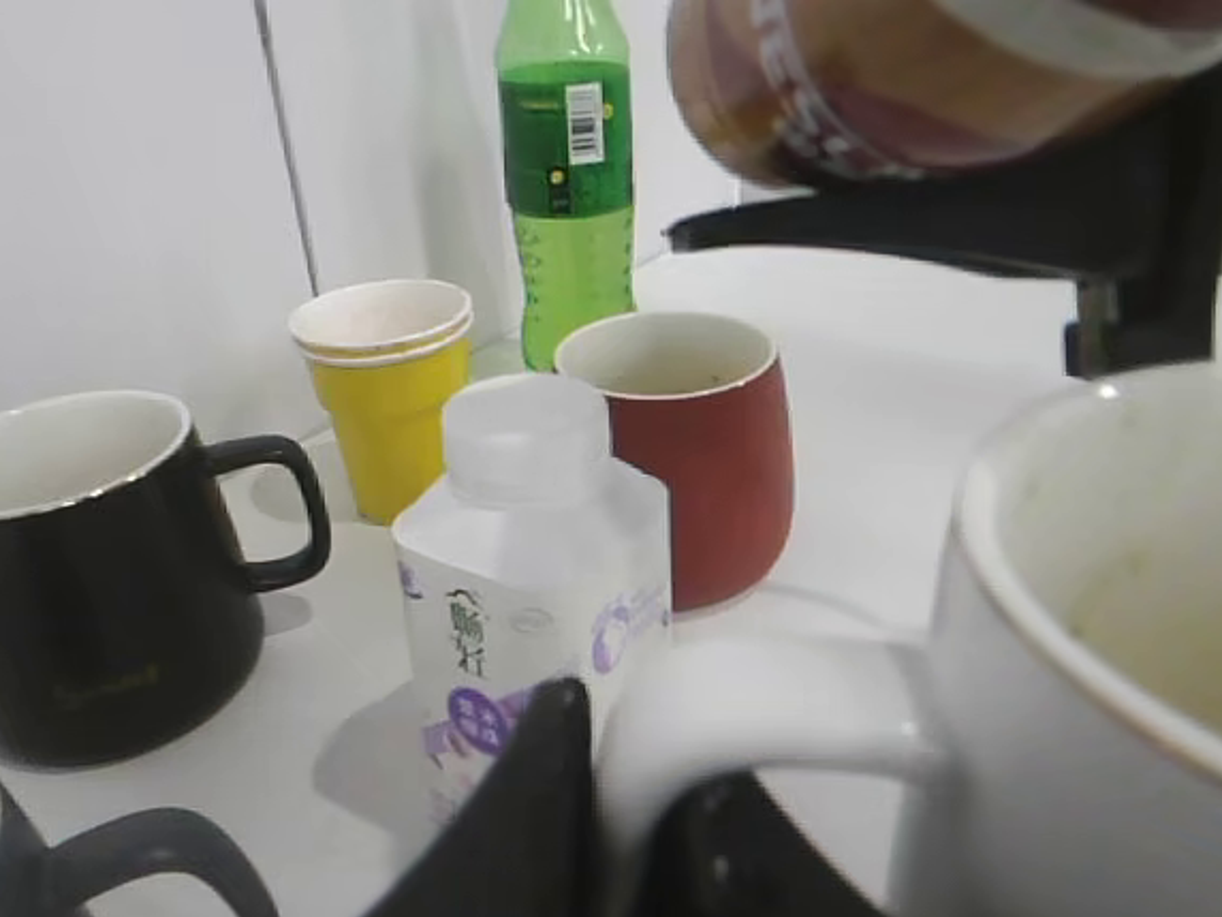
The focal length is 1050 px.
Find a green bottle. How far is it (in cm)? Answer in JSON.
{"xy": [560, 163], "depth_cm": 46.9}
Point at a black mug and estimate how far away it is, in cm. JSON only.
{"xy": [80, 567], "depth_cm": 29.6}
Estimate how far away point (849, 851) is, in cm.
28.4
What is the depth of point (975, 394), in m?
0.496
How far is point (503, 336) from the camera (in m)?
0.610
